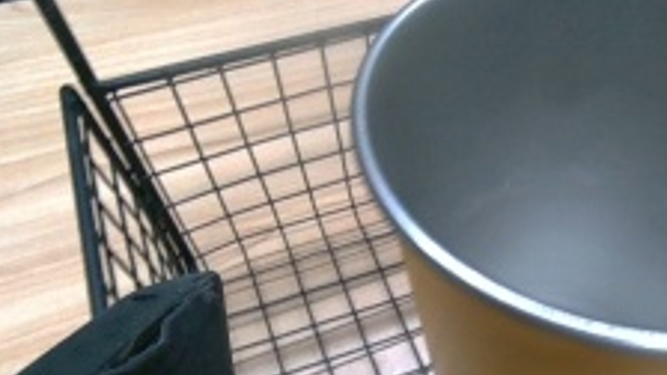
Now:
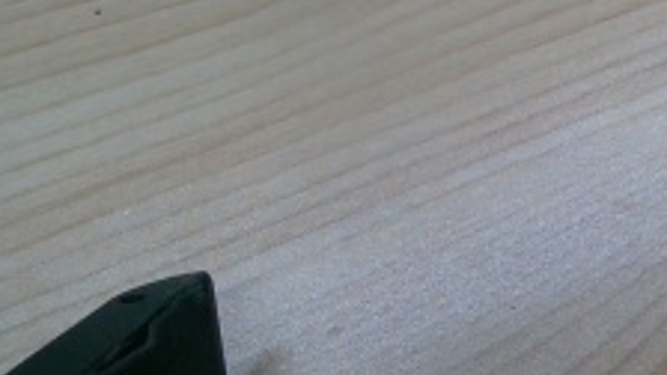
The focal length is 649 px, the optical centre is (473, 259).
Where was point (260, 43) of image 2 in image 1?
out of view
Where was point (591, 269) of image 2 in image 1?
out of view
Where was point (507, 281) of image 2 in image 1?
out of view
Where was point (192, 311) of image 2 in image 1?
on the gripper
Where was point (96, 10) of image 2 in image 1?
out of view
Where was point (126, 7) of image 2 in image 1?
out of view
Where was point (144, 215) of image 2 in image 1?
out of view
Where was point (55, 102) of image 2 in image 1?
out of view
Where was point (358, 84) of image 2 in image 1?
out of view
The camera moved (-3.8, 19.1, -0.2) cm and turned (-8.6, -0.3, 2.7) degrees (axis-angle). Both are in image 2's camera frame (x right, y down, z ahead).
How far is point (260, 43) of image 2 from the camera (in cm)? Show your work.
In image 1: out of view, so can't triangulate
Depth ~ 13.0 cm
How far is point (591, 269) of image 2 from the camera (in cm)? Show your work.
In image 1: out of view, so can't triangulate
Depth ~ 10.8 cm
